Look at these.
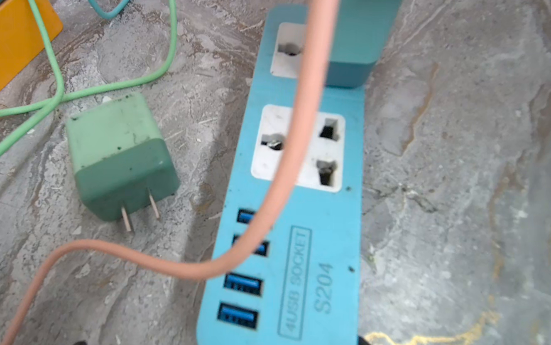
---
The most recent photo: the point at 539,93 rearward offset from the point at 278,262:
0.091 m
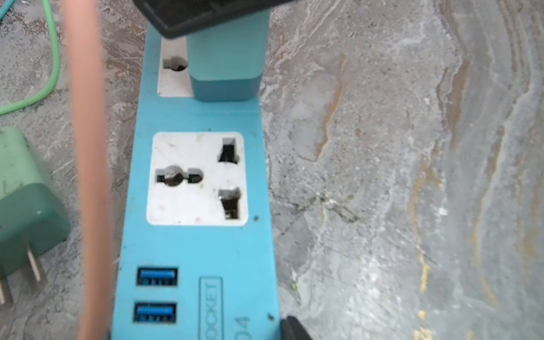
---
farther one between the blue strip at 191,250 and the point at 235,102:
the point at 235,102
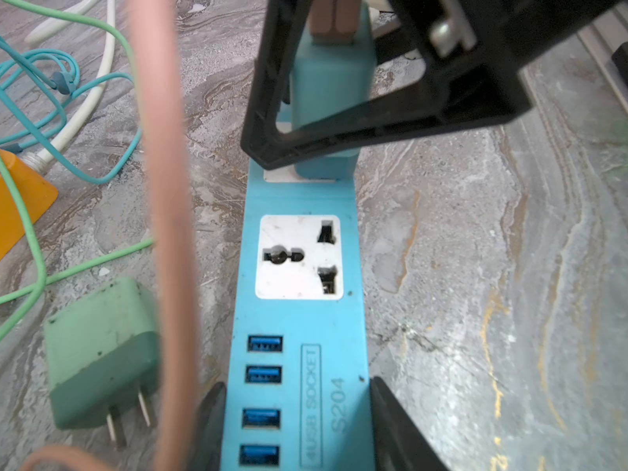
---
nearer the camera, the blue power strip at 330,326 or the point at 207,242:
the blue power strip at 330,326
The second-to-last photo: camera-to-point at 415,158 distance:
0.164 m
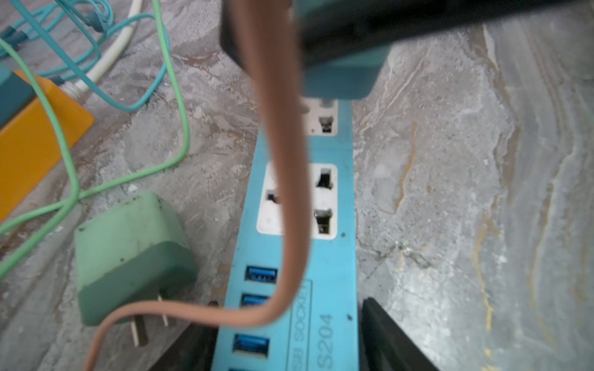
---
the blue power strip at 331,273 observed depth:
0.076 m
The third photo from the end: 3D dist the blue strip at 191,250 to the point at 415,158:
0.114 m
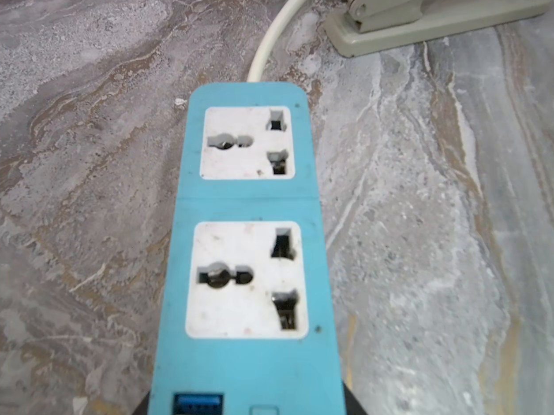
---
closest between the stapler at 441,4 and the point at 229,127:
the point at 229,127
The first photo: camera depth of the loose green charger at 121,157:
0.105 m
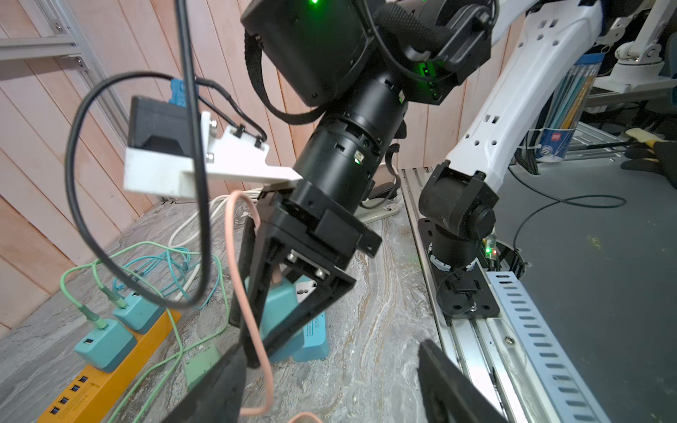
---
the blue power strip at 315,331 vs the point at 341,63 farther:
the blue power strip at 315,331
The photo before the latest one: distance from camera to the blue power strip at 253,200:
0.096 m
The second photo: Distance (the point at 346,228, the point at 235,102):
0.066 m
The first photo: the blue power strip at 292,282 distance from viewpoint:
0.089 m
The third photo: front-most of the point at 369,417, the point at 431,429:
the point at 369,417
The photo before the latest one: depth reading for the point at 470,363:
0.115 m
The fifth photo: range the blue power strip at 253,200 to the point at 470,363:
0.099 m
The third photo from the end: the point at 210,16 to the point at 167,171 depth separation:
0.077 m
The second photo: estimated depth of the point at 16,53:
0.147 m
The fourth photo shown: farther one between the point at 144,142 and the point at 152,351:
the point at 144,142
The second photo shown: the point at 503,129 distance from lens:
0.179 m
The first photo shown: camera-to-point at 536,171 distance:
0.159 m
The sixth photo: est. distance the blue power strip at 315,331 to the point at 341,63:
0.272 m
